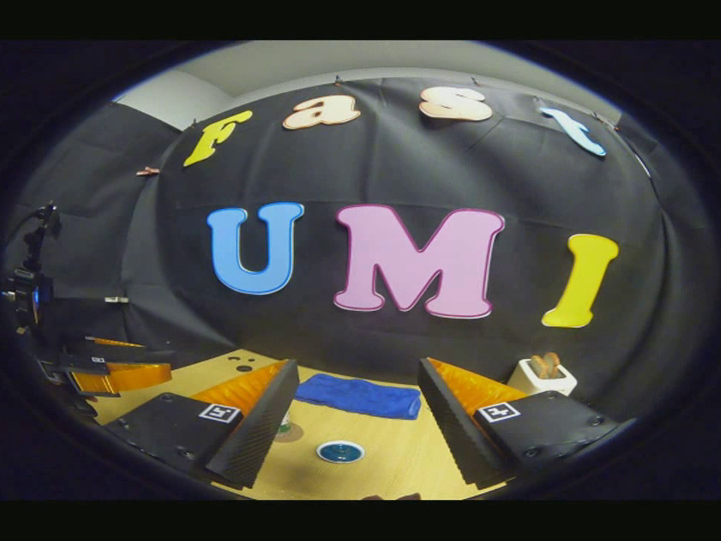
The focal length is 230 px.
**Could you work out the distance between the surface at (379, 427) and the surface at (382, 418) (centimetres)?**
4.2 centimeters

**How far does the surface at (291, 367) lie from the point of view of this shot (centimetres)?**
12.4 centimeters

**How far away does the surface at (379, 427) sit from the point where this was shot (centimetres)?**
41.1 centimeters

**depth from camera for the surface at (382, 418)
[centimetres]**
45.2 centimeters

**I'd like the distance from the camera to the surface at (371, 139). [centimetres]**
47.0 centimeters

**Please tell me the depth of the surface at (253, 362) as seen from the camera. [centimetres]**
64.4 centimeters

